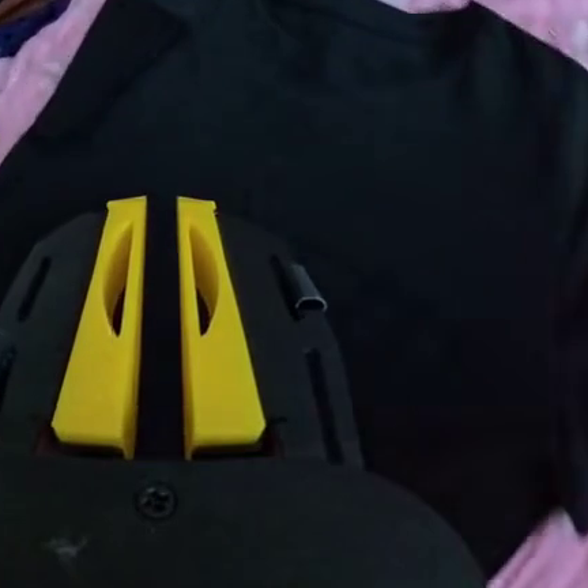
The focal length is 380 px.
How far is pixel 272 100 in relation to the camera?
0.805 ft

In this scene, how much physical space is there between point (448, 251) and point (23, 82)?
0.452m

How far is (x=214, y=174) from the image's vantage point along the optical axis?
0.243 metres

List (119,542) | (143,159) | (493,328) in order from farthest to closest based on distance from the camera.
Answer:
(143,159) → (493,328) → (119,542)

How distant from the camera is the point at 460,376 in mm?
203

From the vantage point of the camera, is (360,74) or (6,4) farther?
(6,4)

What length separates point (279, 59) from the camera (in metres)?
0.248

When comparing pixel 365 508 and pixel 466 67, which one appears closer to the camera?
pixel 365 508

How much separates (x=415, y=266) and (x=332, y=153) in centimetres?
8.5

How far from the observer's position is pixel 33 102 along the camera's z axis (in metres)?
0.294

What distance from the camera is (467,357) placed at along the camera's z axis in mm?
203

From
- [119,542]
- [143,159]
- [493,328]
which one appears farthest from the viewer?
[143,159]

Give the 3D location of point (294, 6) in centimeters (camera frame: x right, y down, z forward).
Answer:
(1.6, -21.9, 24.8)

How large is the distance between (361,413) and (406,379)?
2.9 centimetres

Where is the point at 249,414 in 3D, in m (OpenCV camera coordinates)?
(-0.007, 0.022, 0.069)

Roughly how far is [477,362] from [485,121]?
14.0cm

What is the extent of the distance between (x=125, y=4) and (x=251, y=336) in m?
0.366

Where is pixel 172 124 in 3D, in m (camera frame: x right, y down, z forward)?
(-0.087, -0.125, 0.254)

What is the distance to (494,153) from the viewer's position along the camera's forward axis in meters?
0.216

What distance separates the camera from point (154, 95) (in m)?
0.261

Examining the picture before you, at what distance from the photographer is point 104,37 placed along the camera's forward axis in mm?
269

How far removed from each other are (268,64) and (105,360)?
256mm

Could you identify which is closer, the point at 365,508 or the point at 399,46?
the point at 365,508
